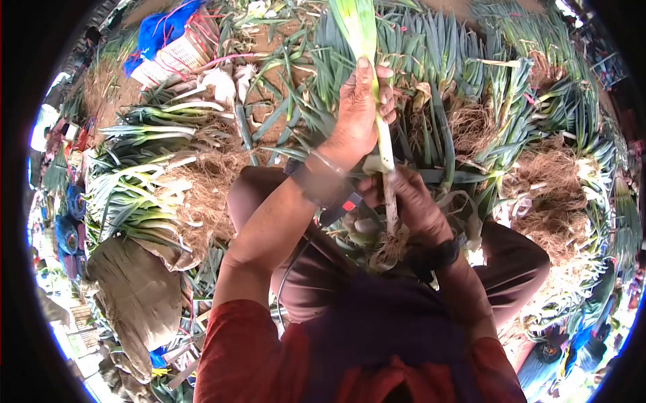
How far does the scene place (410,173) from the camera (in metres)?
0.319

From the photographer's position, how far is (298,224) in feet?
0.878

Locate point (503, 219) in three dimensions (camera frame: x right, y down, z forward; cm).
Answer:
(79.1, 8.4, 78.3)

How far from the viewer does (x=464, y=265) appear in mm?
296

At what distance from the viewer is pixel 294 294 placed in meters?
0.336

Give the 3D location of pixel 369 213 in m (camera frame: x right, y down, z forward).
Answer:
(0.078, 0.031, 0.577)

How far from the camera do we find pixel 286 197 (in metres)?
0.254

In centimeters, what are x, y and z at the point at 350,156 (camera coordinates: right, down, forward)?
(1.1, -5.7, 25.4)

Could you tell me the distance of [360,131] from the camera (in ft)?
0.793

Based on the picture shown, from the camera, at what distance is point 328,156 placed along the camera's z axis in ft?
0.805

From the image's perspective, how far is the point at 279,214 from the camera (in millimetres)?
254

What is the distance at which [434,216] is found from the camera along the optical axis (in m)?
0.300
